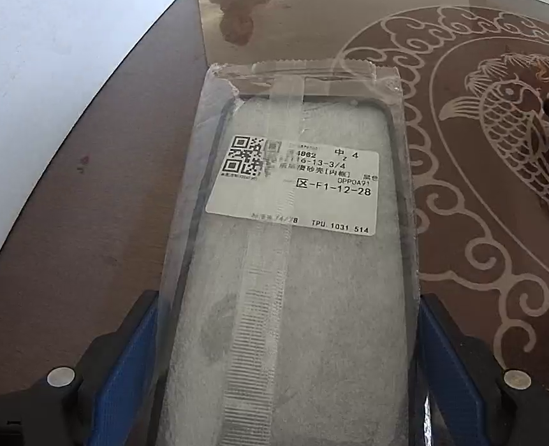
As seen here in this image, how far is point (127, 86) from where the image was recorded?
198 millimetres

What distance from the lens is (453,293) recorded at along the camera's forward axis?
12.7 centimetres

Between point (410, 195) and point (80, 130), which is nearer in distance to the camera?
point (410, 195)

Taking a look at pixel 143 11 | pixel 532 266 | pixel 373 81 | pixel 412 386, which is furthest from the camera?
pixel 143 11

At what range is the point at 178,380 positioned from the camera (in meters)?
0.103

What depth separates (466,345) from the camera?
0.269 ft

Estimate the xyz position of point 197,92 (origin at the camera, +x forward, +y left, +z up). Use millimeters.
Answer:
(191, 40, 66)

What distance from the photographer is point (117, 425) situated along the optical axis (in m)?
0.072

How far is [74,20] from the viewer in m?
0.156

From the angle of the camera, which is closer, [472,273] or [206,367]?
[206,367]

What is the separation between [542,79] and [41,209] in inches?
11.78

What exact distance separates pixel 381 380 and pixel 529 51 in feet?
0.863

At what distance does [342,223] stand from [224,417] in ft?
0.229

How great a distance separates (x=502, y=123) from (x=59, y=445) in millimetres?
220

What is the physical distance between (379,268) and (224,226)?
5.2cm

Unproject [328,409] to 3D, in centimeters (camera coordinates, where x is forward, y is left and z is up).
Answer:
(9.4, -1.4, -4.9)

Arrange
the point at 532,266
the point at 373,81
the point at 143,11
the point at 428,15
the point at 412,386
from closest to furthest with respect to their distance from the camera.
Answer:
the point at 412,386, the point at 532,266, the point at 373,81, the point at 143,11, the point at 428,15

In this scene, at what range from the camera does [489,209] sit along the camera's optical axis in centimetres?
14.6

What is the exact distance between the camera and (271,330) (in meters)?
0.108

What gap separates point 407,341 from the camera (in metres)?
0.104

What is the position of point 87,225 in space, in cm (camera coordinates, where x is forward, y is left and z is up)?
(14.6, 7.6, -0.2)

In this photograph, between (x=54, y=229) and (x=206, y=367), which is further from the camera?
(x=54, y=229)

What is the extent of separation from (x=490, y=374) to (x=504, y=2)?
0.355m
